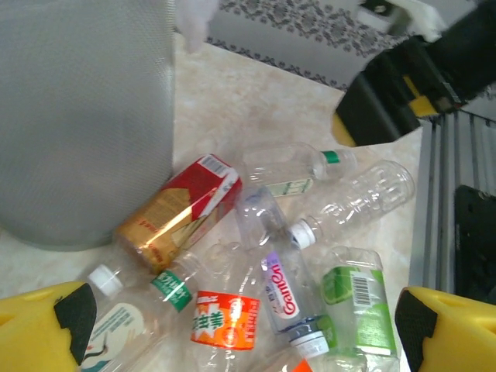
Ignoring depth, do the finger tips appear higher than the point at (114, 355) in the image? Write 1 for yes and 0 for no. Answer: 1.
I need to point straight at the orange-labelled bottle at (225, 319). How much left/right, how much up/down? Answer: Shift it 1.6 cm to the left and 13.3 cm down.
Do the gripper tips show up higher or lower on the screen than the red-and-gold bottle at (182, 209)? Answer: In the picture, the gripper tips appear lower than the red-and-gold bottle at (182, 209).
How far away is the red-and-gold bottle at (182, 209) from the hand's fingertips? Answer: The red-and-gold bottle at (182, 209) is 22.2 cm away.
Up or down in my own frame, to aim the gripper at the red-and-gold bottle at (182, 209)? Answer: To aim directly at the red-and-gold bottle at (182, 209), the end effector must shift, in its own frame, down.
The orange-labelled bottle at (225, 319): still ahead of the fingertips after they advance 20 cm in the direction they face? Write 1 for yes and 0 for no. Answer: 0
